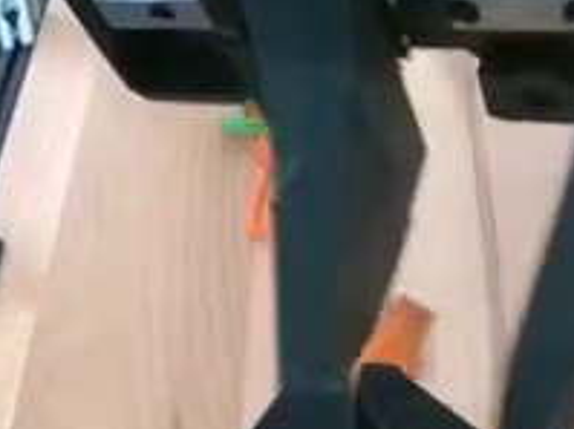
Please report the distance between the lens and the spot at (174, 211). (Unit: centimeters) 39.5 cm
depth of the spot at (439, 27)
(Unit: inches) 6.4 in
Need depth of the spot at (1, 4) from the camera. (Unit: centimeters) 51.5 cm
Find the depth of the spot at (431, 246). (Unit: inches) 13.5 in
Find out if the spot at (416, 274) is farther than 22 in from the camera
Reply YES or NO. NO
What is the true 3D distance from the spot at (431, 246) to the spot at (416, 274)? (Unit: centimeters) 1.4 cm
